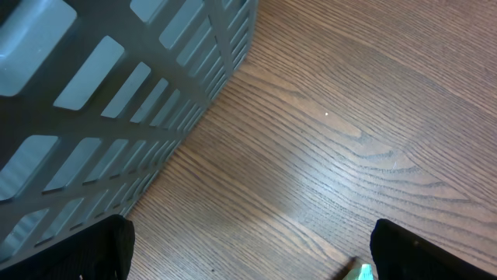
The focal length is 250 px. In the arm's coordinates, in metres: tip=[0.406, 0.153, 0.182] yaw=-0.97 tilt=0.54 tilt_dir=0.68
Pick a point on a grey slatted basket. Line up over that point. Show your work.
Grey slatted basket: at (101, 94)
Going straight down, the gripper lands at: (256, 185)
Error right in the picture ≈ -0.061 m
Error up in the picture ≈ 0.053 m
Picture right, in the arm's axes = (cos(yaw), sin(yaw)) = (cos(-0.97), sin(-0.97)) = (0.565, -0.825)
Picture up, in the arm's axes = (-sin(yaw), cos(yaw)) = (0.825, 0.565)
Move = error right · picture right + error up · picture up = -0.061 · (0.565, -0.825) + 0.053 · (0.825, 0.565) = (0.009, 0.080) m
Goal = tip + move = (0.406, 0.153) + (0.009, 0.080) = (0.415, 0.233) m
Distance to move = √(0.009² + 0.080²) = 0.081 m
Already lined up (within 0.02 m)? 0.081 ≥ 0.02, so no
